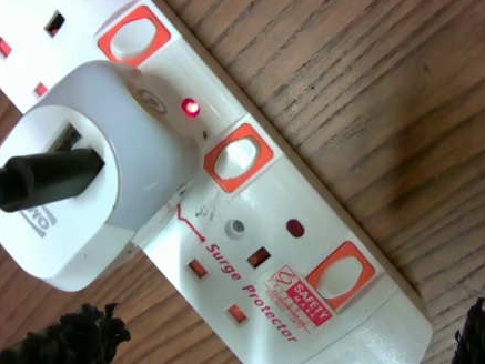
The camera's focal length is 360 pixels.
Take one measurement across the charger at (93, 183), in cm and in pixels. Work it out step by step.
Actual size ~ 5.0 cm
Edges: (27, 113), (147, 239)
Apparent size = sqrt((147 - 27)**2 + (239 - 113)**2) = 174 px
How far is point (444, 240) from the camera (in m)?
0.139
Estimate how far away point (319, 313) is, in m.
0.127
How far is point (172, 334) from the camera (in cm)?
17.3
